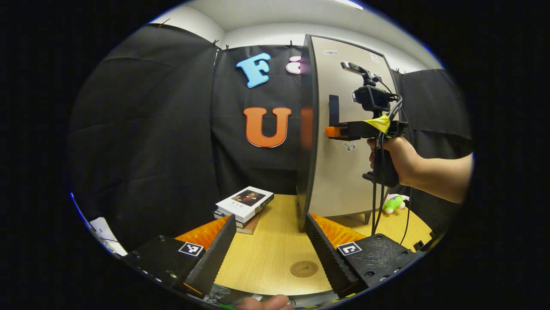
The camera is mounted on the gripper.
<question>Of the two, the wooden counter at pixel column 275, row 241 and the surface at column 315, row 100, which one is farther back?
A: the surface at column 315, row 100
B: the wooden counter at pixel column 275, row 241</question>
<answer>B</answer>
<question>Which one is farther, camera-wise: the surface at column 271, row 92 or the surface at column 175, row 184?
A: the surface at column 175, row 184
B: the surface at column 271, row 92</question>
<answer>B</answer>
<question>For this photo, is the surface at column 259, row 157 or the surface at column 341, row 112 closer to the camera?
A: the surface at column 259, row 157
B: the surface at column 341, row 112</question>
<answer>B</answer>
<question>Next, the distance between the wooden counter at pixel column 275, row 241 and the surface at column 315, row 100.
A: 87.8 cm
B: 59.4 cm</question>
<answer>B</answer>
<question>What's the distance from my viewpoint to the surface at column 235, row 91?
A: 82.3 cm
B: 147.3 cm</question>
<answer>A</answer>
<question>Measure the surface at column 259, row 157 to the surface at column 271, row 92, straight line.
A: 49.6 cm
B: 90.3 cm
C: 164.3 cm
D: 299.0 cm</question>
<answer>A</answer>
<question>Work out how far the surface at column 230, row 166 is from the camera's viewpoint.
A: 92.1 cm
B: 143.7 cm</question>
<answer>A</answer>
